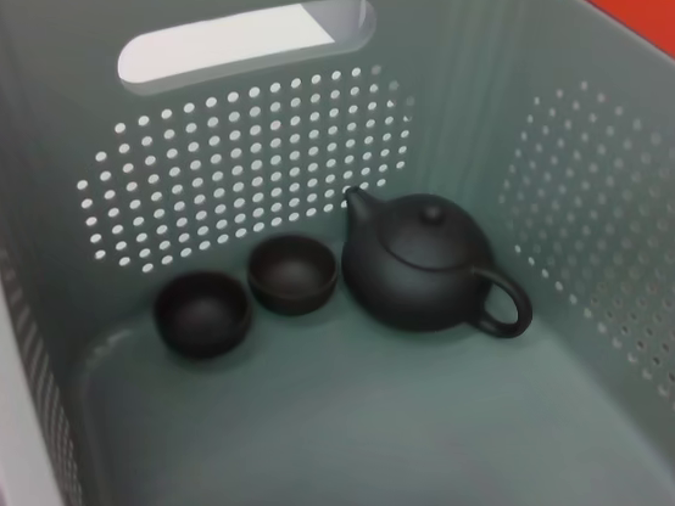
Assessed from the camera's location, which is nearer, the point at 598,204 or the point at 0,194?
the point at 0,194

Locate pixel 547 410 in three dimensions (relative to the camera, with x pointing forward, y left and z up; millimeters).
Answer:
(356, -102, -77)

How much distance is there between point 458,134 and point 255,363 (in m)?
0.155

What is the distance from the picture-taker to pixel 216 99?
316 millimetres

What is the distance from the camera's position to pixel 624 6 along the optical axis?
283mm

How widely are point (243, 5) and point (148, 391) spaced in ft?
0.586

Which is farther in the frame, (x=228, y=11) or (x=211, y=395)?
(x=211, y=395)

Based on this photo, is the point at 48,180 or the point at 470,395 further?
the point at 470,395

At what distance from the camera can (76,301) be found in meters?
0.340

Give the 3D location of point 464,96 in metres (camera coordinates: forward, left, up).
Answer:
(0.361, -0.062, 0.077)

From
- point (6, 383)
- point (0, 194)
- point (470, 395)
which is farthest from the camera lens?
point (470, 395)

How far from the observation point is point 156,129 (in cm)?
31.3

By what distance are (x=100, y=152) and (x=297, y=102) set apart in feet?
0.292

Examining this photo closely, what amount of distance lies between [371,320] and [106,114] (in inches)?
6.56

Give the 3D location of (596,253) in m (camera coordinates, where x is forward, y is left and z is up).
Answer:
(0.337, -0.119, 0.000)

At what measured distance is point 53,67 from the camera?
0.270 m

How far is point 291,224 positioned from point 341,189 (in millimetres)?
32

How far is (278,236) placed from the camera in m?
0.385

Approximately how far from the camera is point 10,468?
16.9 cm

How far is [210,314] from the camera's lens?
0.371 meters

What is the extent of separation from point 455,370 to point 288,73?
165 mm

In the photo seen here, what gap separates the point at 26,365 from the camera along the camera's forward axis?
0.200 metres

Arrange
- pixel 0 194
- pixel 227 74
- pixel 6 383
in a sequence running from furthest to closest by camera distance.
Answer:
pixel 227 74 > pixel 0 194 > pixel 6 383
